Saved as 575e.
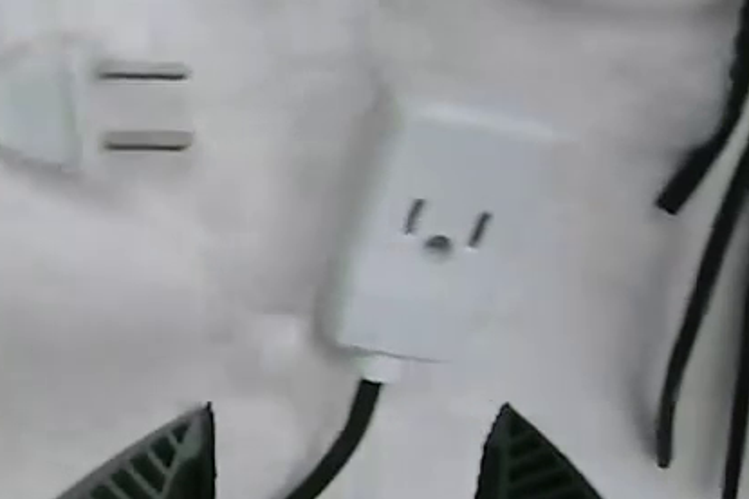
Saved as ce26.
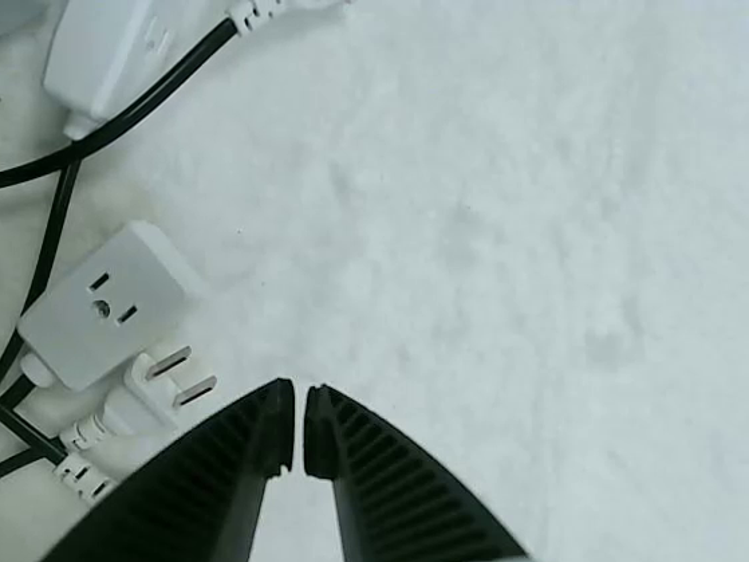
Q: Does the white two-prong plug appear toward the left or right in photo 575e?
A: left
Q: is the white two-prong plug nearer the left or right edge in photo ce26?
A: left
